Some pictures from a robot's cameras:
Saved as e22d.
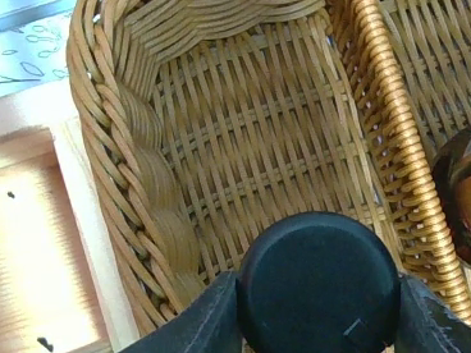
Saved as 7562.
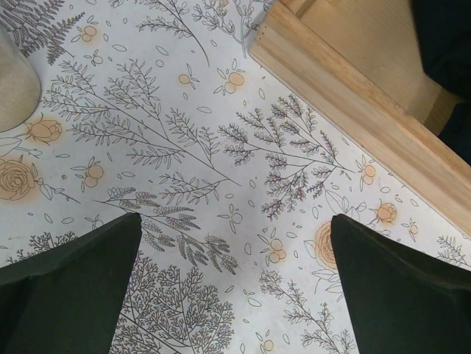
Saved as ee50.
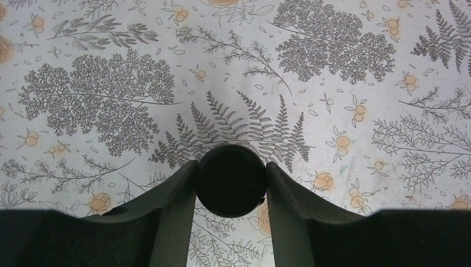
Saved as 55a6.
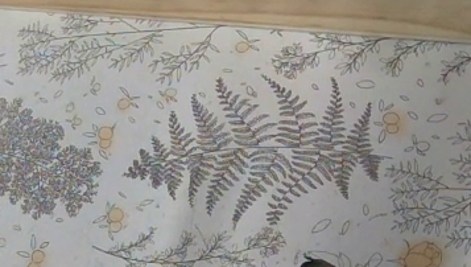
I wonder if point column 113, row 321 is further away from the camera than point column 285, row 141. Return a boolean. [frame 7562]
False
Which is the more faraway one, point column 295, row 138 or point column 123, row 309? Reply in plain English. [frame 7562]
Between point column 295, row 138 and point column 123, row 309, the more distant from the lens is point column 295, row 138.
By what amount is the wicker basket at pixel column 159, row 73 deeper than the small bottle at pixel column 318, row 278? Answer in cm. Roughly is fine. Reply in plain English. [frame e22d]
Relative to the small bottle at pixel column 318, row 278, the wicker basket at pixel column 159, row 73 is further back by 13 centimetres.
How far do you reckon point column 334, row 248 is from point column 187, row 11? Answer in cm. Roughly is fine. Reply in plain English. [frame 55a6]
The estimated distance from point column 187, row 11 to point column 334, row 248 is 18 centimetres.
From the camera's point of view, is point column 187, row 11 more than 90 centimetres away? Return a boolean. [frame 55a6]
False
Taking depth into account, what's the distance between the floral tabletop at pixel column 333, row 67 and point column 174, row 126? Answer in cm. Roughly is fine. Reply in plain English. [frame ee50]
The Euclidean distance from the floral tabletop at pixel column 333, row 67 to point column 174, row 126 measures 17 centimetres.
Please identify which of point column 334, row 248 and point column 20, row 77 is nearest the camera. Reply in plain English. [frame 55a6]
Weighing point column 334, row 248 against point column 20, row 77 for camera distance, the nearer is point column 334, row 248.
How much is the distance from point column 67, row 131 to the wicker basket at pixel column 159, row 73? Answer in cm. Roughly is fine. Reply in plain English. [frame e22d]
Measured point to point, point column 67, row 131 and the wicker basket at pixel column 159, row 73 are 6 centimetres apart.
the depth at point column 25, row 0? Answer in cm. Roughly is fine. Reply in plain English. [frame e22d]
Seen from the camera, point column 25, row 0 lies at a depth of 29 centimetres.
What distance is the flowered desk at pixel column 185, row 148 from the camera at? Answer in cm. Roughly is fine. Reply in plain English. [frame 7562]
The z-distance from the camera to the flowered desk at pixel column 185, row 148 is 24 centimetres.
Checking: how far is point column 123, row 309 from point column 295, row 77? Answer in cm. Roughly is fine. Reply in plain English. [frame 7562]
As the crow flies, point column 123, row 309 to point column 295, row 77 is 21 centimetres.
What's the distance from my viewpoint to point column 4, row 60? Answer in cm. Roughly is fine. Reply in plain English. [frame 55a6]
The z-distance from the camera to point column 4, row 60 is 43 centimetres.
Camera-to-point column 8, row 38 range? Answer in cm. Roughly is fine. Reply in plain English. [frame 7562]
Looking through the camera, point column 8, row 38 is about 18 centimetres away.
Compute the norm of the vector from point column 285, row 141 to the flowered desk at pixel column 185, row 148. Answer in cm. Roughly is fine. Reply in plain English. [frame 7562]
The segment joining point column 285, row 141 and the flowered desk at pixel column 185, row 148 has a length of 8 centimetres.
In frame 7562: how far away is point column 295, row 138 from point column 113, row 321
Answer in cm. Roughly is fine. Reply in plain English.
In the real scene, point column 113, row 321 and point column 295, row 138 are separated by 19 centimetres, point to point.
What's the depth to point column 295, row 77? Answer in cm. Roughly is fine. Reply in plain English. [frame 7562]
Point column 295, row 77 has a depth from the camera of 25 centimetres.
